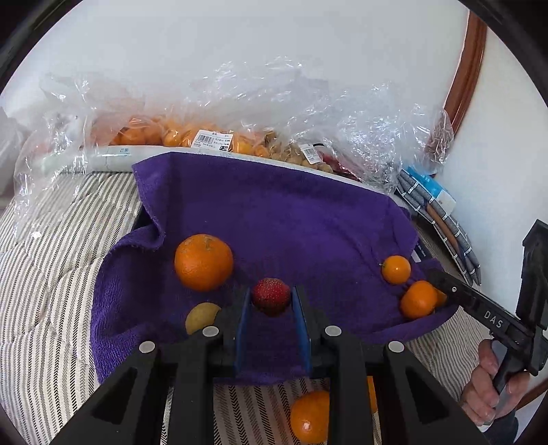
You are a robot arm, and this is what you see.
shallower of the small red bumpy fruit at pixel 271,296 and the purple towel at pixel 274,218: The small red bumpy fruit
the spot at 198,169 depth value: 21 cm
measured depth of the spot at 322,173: 28 cm
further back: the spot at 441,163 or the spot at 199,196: The spot at 441,163
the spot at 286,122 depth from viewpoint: 32 cm
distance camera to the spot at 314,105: 31 cm
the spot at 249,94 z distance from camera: 29 cm
